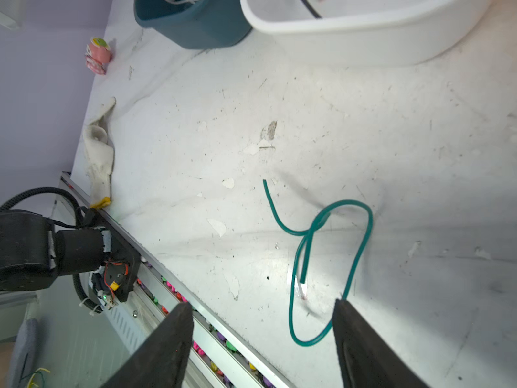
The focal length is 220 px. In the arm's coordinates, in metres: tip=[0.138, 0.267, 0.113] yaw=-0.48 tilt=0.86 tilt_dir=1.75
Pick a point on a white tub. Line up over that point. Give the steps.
White tub: at (372, 33)
Going straight down, the gripper lands at: (327, 274)
Gap right in the picture ≈ 0.051 m
Gap up in the picture ≈ 0.132 m
Picture right, in the arm's axes = (cos(yaw), sin(yaw)) = (cos(-0.48), sin(-0.48)) = (0.887, -0.462)
Picture up, in the arm's axes = (-sin(yaw), cos(yaw)) = (0.462, 0.887)
Move = gap right × picture right + gap up × picture up = 0.051 × (0.887, -0.462) + 0.132 × (0.462, 0.887) = (0.106, 0.094) m
Target = tip + move = (0.138, 0.267) + (0.106, 0.094) = (0.244, 0.361) m
Length of the move = √(0.106² + 0.094²) = 0.142 m
Lined up to begin with (within 0.02 m)? 0.142 ≥ 0.02, so no
